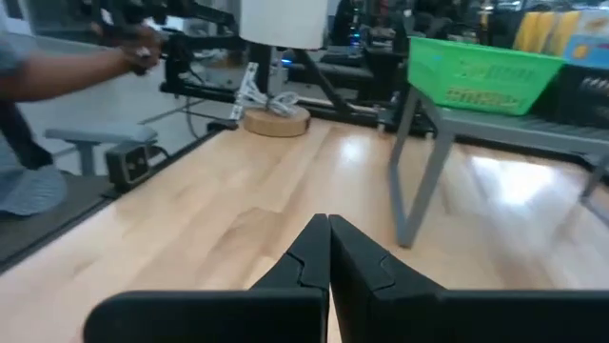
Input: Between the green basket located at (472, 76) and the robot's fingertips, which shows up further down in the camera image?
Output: the robot's fingertips
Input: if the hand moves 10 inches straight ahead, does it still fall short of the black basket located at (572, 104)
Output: no
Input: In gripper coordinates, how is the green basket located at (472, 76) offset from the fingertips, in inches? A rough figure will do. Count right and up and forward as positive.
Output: +6, +2, +8
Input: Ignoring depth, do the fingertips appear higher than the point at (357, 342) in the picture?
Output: yes
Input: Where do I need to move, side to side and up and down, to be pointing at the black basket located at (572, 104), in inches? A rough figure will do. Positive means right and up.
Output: +10, +1
